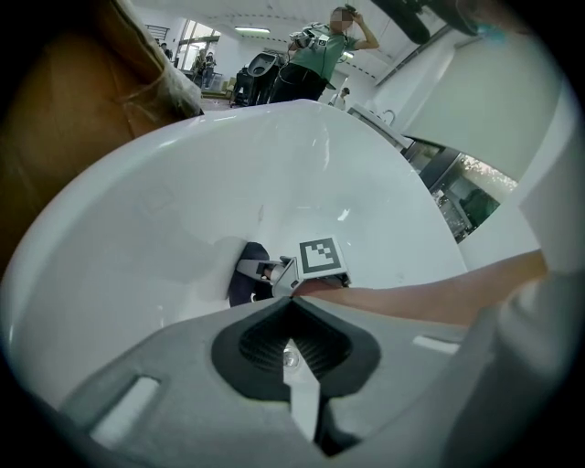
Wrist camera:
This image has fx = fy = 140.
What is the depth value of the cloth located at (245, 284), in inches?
9 inches
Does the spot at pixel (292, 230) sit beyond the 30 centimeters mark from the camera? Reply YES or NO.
YES
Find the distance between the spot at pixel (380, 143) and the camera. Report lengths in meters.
0.64 meters
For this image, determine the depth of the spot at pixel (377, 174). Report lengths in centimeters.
66 centimeters
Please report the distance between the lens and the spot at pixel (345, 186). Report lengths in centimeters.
72 centimeters
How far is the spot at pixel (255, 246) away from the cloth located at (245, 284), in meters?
0.09 meters
